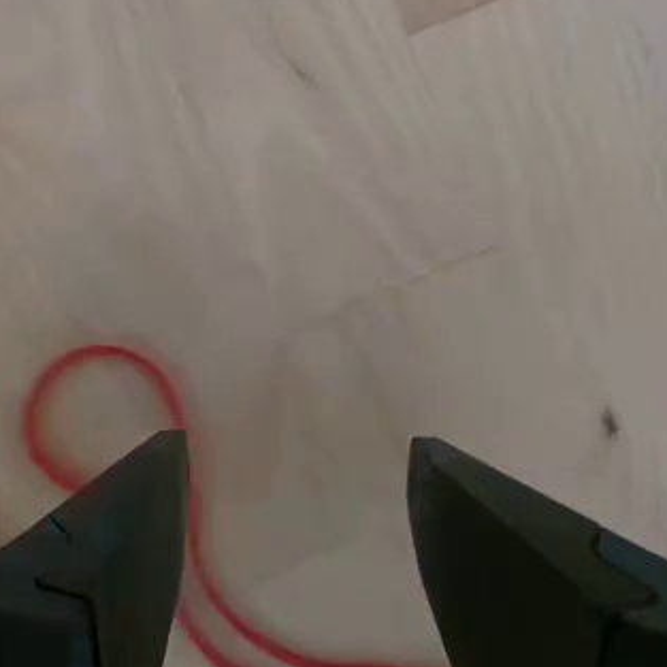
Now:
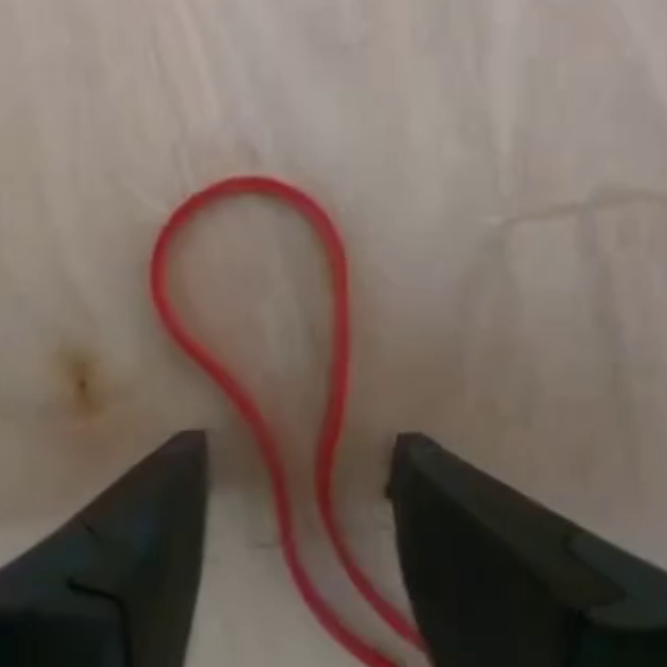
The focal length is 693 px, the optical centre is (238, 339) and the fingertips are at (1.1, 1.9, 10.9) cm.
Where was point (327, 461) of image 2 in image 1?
[195, 544]
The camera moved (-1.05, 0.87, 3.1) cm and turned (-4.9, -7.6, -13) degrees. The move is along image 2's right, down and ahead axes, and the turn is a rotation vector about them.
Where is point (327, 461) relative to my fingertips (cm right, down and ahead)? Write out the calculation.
Match in image 1: (195, 544)
Lens distortion: small
Without the rotation = (195, 544) rotated by (4.9, 7.6, 13) degrees = (249, 477)
Parallax in x = 249 - 327 = -78 px
Pixels from centre = 249 - 238 = 11 px
Depth = (focal length × move right - pixels from centre × move ahead) / parallax = (693 × (-1.05) - 11 × 3.1) / (-78) = (-727.65 - 34.1) / (-78) = -761.75 / (-78) = 9.8 cm
Right of the camera = (x - centre x) × depth / focal length = (327 - 238) × 9.8 / 693 = 1.3 cm
Down from the camera = (y - centre y) × depth / focal length = (461 - 339) × 9.8 / 693 = 1.7 cm
From the fingertips = (right, down, depth) - fingertips = (1.3, 1.7, 9.8) - (1.1, 1.9, 10.9) = (0.2, -0.2, -1.1) cm
Between the fingers? yes
